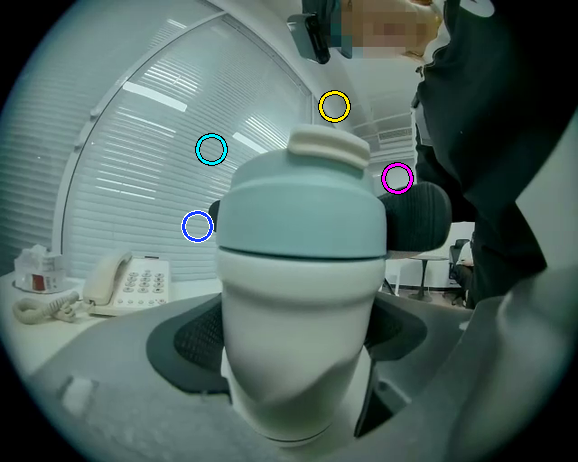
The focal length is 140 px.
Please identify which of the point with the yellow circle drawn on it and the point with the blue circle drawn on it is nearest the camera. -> The point with the blue circle drawn on it.
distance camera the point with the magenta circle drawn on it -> Roughly 238.0 centimetres.
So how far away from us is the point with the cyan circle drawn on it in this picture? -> Roughly 42.3 centimetres.
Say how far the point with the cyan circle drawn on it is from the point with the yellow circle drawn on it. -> Roughly 207.0 centimetres.
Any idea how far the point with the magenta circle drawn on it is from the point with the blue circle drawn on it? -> Roughly 342.9 centimetres.
